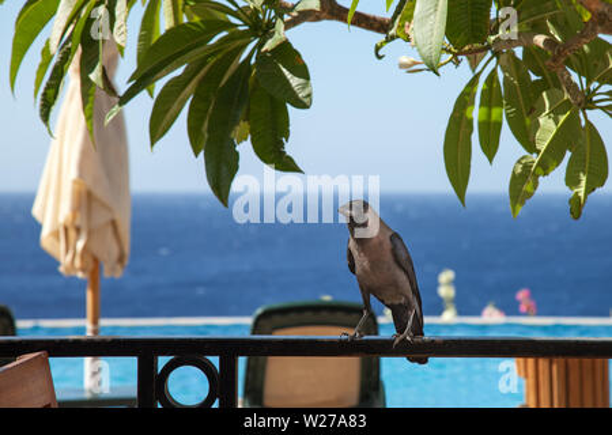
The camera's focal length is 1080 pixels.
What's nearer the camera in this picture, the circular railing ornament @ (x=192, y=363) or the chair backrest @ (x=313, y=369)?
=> circular railing ornament
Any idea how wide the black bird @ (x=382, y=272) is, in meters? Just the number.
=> 0.13
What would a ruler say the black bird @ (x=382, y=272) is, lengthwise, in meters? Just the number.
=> 0.40
